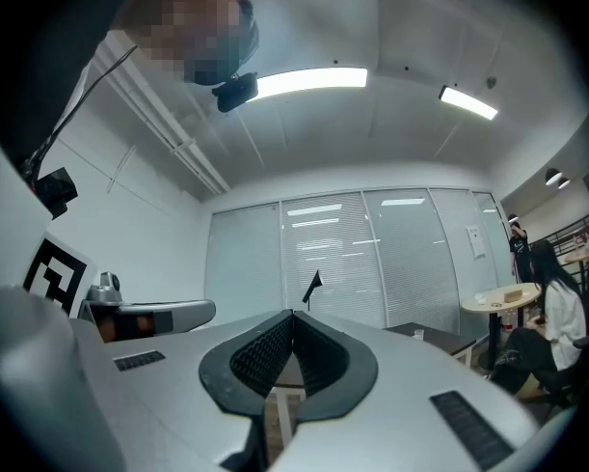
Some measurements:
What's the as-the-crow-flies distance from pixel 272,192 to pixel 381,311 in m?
1.88 metres
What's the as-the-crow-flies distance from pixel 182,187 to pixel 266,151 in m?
1.40 metres
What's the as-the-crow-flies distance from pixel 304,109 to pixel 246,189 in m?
1.45 metres
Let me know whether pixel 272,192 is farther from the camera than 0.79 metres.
Yep
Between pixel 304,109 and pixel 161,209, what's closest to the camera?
Pixel 161,209
